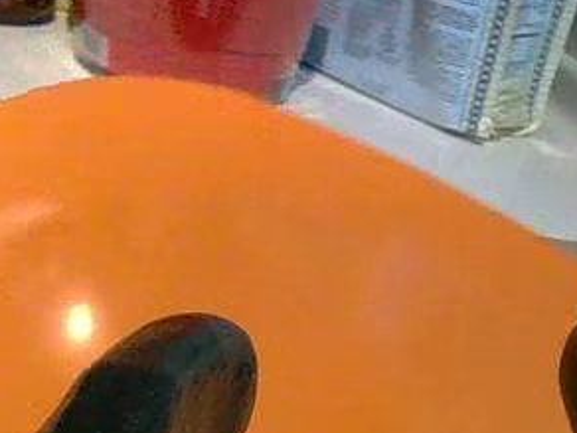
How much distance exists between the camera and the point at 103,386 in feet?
0.24

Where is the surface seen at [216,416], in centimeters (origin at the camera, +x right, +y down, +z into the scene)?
(-0.8, 2.2, 8.9)

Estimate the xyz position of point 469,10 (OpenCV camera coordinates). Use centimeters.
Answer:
(8.5, -9.6, 37.6)

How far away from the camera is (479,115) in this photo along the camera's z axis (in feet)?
1.31

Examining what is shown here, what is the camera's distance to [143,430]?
68mm

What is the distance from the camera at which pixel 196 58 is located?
35.1 centimetres

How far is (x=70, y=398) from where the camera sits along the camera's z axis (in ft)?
0.25

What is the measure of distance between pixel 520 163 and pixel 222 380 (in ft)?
1.10

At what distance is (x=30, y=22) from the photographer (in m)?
0.40

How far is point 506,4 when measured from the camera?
372 millimetres

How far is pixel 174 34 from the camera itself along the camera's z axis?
347 mm

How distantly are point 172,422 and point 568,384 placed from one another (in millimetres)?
54

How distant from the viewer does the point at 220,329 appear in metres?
0.10

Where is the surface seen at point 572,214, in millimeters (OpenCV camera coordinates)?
(129, -1, 355)
